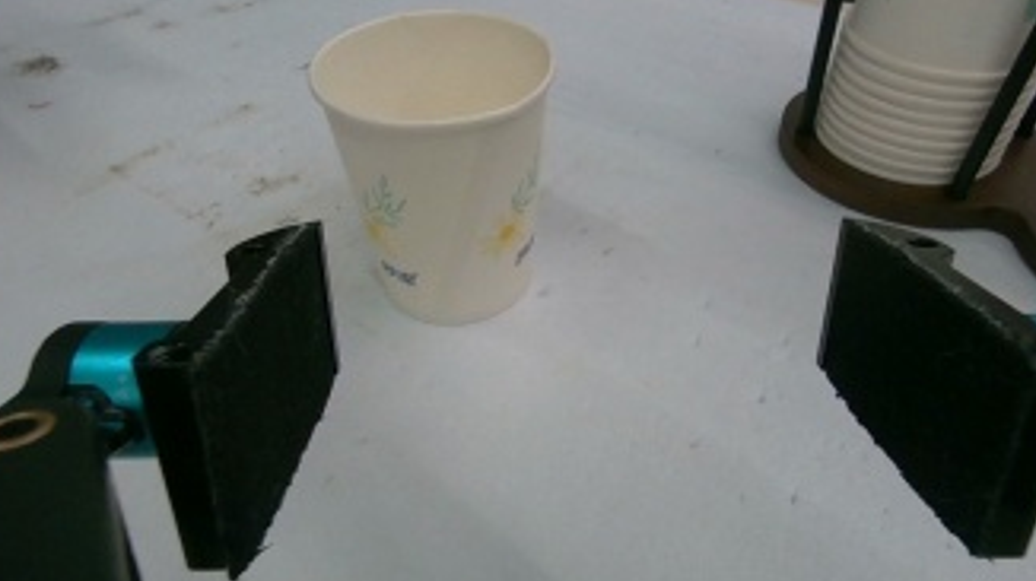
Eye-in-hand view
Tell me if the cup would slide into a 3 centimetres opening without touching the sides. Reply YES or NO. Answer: NO
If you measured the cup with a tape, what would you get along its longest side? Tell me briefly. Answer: In real life, the cup is about 9.6 centimetres long.
